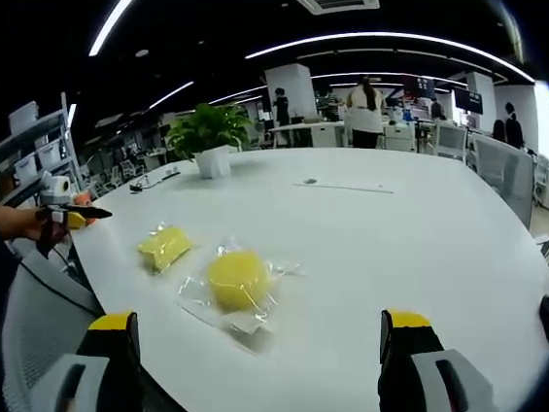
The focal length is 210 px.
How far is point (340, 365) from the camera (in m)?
0.15
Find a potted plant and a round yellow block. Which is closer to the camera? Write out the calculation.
Potted plant: pixel (210, 136), depth ~ 76.2 cm
Round yellow block: pixel (237, 279), depth ~ 24.3 cm
Depths: 24.3 < 76.2
Answer: round yellow block
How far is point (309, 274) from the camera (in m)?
0.28
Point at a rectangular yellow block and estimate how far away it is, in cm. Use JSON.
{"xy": [165, 246], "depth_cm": 35.4}
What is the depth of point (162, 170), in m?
1.49
